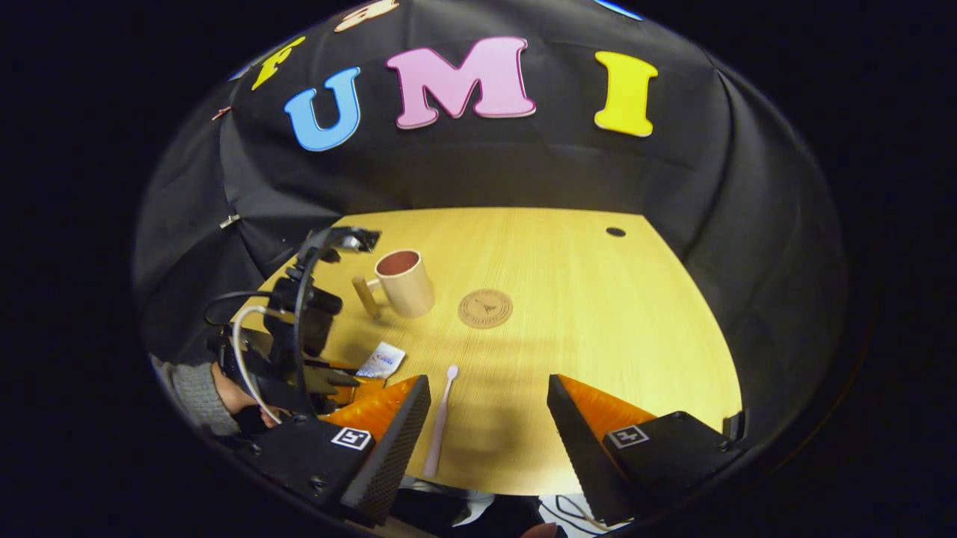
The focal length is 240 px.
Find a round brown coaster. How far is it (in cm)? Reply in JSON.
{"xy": [483, 307], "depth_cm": 38.1}
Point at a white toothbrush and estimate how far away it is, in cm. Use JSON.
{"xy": [453, 368], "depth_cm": 27.9}
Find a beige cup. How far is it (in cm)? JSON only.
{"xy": [404, 281], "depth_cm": 33.3}
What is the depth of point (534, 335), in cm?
31.8
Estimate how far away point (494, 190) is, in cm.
68.9
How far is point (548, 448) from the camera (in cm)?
18.0
